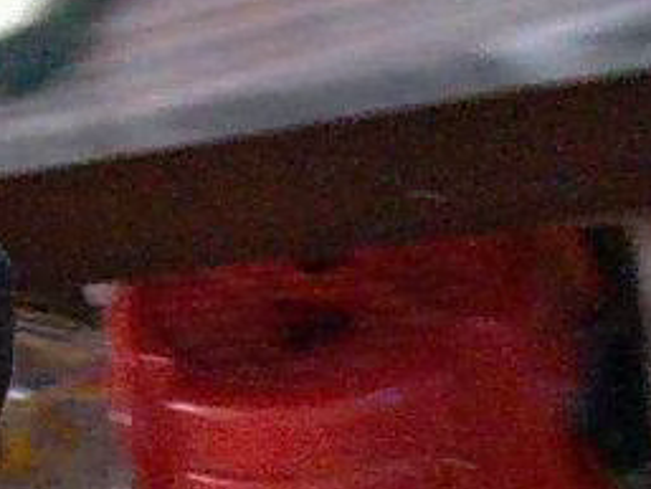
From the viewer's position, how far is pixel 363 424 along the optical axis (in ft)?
1.900

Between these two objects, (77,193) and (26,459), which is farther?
(26,459)

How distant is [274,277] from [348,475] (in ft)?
0.492

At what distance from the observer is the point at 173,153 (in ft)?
1.086

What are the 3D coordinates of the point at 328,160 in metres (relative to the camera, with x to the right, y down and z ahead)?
(0.001, -0.027, 0.332)

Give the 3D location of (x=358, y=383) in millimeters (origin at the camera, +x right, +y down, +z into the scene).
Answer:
(18, 79, 586)

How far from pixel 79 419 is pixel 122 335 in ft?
0.749

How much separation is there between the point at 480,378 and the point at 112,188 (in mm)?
303

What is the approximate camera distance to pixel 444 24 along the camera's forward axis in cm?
33.5

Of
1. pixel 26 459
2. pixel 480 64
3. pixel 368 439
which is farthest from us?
pixel 26 459

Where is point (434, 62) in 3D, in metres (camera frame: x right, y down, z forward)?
(0.033, -0.056, 0.314)

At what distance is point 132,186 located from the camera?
34.1cm

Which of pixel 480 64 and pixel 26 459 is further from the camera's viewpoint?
pixel 26 459

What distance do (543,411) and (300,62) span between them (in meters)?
0.341

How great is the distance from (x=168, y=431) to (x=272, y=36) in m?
0.324

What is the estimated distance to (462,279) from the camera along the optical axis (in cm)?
64.2

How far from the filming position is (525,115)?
1.038ft

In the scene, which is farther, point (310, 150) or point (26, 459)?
point (26, 459)

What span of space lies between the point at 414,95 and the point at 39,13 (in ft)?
0.473

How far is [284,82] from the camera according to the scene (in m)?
0.325

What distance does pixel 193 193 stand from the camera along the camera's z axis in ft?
1.124

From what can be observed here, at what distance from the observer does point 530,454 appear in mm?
610

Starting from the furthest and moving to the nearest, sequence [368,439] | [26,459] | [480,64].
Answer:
1. [26,459]
2. [368,439]
3. [480,64]
